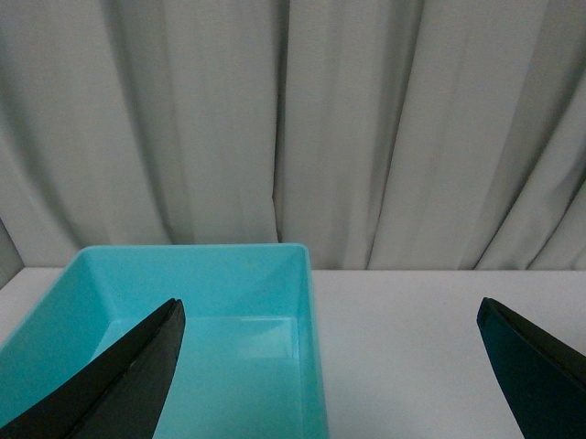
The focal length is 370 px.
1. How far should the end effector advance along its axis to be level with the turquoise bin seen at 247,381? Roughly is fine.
6 inches
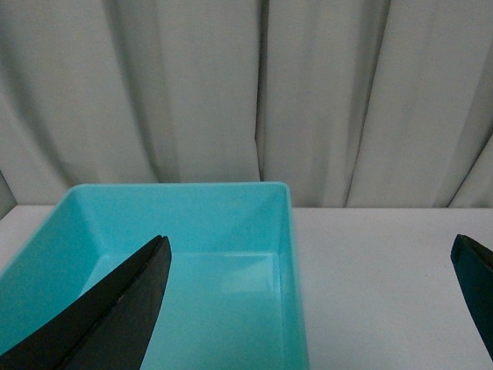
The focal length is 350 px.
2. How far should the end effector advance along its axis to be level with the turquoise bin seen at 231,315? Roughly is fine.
6 inches
